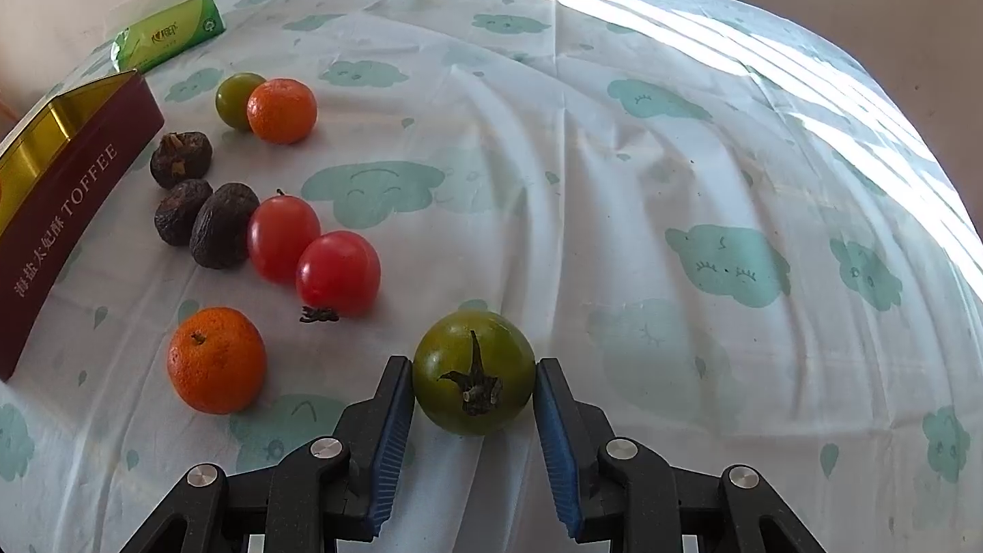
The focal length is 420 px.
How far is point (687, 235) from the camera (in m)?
0.173
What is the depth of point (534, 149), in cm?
20.6
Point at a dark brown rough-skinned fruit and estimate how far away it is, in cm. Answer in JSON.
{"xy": [220, 230], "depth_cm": 14.8}
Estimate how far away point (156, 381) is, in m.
0.133
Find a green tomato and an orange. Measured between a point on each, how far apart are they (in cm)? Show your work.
Green tomato: pixel (474, 365), depth ≈ 10.5 cm
Orange: pixel (216, 359), depth ≈ 11.4 cm
Gap in the image plane ≈ 8.2 cm
Depth gap = 11.4 - 10.5 = 0.9 cm
Straight-line distance = √(gap in the image plane² + depth gap²) = √(8.2² + 0.9²) = 8.2 cm
